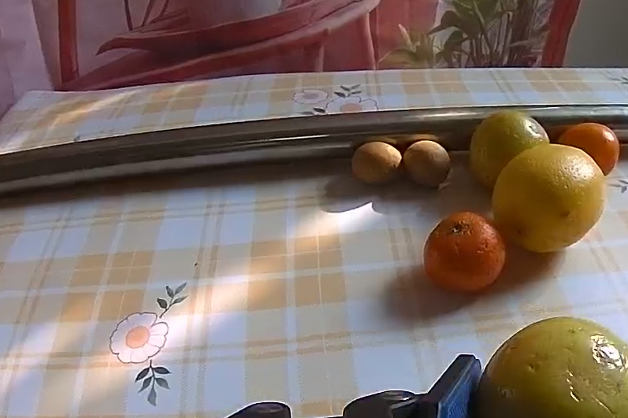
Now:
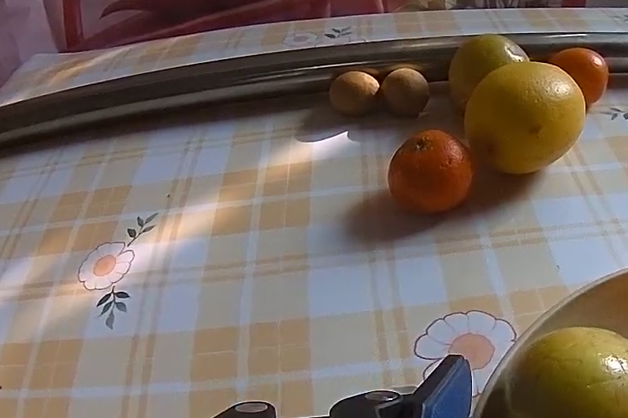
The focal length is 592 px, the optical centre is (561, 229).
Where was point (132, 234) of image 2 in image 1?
[163, 305]
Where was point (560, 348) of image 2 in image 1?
moved
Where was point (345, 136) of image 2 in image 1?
[370, 207]
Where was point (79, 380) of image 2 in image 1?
out of view
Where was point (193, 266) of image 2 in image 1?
[233, 342]
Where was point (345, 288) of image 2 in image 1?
[391, 368]
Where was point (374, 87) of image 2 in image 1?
[397, 159]
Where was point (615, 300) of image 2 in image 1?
out of view
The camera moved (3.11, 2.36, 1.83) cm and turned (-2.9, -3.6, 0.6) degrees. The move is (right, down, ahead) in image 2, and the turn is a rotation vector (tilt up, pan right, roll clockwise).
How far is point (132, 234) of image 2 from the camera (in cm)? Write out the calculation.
Match in image 1: (163, 305)
Lens distortion: too large to triangulate
Depth ~ 22.8 cm
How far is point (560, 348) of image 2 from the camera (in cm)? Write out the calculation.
Match in image 1: it moved, so can't triangulate
Depth ~ 14.5 cm
